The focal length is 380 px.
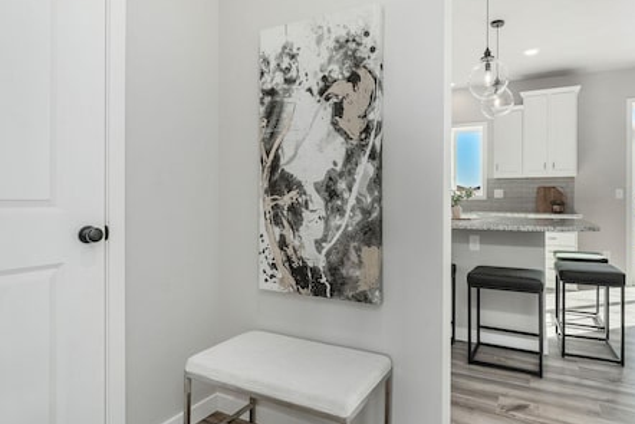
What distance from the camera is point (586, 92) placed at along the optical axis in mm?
4672

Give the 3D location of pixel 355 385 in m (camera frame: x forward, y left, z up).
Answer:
(1.32, -0.14, -0.60)

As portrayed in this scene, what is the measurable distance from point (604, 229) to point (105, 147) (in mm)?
5503

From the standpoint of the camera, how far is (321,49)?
65.4 inches

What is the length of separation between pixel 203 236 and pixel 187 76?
0.77 m

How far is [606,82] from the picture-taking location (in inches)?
179

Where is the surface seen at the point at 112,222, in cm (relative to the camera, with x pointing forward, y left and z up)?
(162, 78, -4)

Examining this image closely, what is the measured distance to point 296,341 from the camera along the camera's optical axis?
5.68ft

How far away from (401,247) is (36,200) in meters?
1.31

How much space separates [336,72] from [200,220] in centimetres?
98

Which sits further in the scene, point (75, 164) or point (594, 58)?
point (594, 58)

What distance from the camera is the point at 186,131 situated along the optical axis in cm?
189

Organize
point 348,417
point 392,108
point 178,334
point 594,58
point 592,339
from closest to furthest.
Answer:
1. point 348,417
2. point 392,108
3. point 178,334
4. point 592,339
5. point 594,58

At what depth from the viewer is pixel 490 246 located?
9.28ft

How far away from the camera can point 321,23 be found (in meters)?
1.65

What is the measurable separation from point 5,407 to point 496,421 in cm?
200

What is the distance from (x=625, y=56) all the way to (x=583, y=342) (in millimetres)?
3538

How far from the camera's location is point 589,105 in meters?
4.66

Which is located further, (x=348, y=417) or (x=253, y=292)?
(x=253, y=292)

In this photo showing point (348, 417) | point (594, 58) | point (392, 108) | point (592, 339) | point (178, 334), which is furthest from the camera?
point (594, 58)

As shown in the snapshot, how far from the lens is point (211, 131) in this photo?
6.60 ft

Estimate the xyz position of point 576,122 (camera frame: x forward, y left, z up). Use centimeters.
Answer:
(465, -348, 119)

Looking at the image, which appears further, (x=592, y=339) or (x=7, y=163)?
(x=592, y=339)
